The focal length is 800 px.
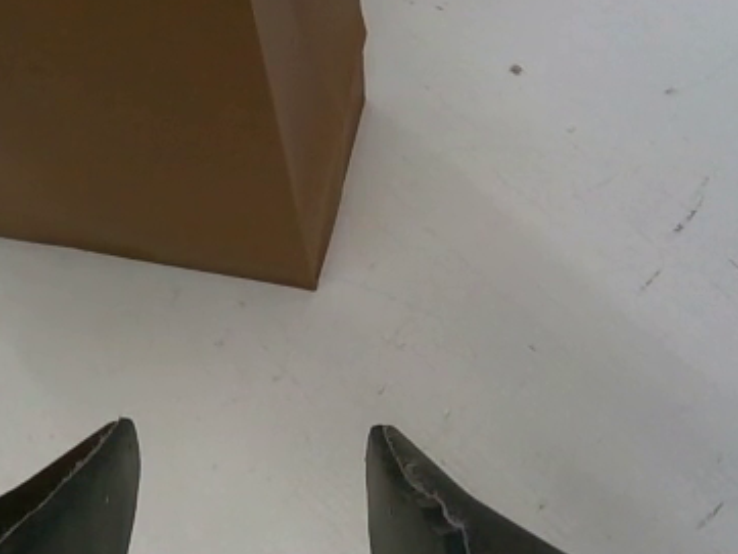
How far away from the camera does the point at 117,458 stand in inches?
5.01

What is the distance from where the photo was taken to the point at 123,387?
1.176ft

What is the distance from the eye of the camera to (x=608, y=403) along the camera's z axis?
0.347m

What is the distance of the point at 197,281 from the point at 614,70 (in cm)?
23.0

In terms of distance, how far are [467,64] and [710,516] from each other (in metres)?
0.242

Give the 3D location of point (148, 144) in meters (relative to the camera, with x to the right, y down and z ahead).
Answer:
(-0.078, -0.046, 0.280)

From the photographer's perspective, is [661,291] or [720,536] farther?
[661,291]

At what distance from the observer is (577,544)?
323mm

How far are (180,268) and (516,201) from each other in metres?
0.162

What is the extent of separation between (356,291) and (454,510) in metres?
0.275

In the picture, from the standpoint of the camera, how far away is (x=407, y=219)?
1.277ft

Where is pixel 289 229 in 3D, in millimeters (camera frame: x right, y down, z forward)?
(-32, -18, 321)

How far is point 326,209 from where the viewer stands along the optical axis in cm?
36.2

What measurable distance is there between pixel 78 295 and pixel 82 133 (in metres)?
0.121

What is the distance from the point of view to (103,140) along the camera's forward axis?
28.3 cm

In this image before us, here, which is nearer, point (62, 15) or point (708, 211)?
point (62, 15)

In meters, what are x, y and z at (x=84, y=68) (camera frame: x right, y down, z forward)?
(-0.088, -0.064, 0.246)

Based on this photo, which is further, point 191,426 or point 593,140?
point 593,140

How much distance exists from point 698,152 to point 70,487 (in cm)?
36.2

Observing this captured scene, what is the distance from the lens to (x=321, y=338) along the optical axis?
0.365 meters

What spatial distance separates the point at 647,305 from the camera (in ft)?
1.200

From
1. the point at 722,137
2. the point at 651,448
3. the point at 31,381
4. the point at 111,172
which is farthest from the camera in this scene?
the point at 722,137

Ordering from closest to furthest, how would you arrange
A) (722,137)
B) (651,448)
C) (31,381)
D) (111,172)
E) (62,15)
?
(62,15), (111,172), (651,448), (31,381), (722,137)
